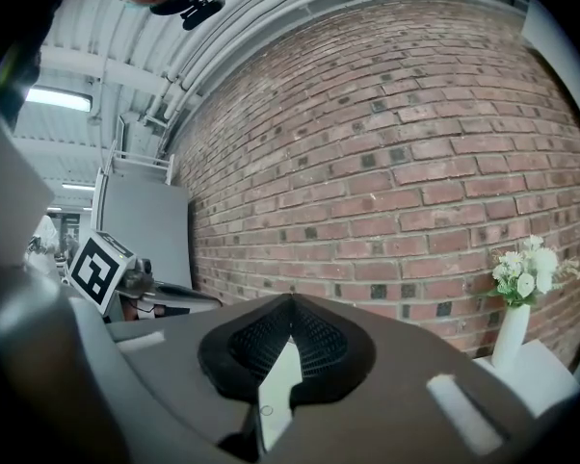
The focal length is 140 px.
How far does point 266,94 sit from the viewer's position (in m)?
0.543

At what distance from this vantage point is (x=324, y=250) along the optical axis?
413 mm

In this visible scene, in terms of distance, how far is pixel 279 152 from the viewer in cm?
49.7

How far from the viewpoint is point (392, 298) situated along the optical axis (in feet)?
1.018

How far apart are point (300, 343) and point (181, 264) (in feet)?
3.071

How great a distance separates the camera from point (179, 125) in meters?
1.374

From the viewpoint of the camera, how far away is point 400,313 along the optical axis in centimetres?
29.6

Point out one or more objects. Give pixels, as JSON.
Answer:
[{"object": "strip light", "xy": [59, 99]}]

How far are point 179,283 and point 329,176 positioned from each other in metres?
0.953

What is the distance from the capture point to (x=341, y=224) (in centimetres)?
38.5

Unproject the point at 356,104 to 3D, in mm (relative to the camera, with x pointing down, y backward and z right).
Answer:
(-402, -339, 208)

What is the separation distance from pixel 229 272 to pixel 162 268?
1.350ft

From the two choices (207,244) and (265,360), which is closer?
(265,360)

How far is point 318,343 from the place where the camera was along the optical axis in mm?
70

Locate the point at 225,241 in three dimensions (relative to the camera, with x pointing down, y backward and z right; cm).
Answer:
(4.5, -67.5, -31.0)

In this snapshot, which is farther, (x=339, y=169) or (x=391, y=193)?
(x=339, y=169)

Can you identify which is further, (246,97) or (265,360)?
(246,97)

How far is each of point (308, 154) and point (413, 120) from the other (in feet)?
1.092
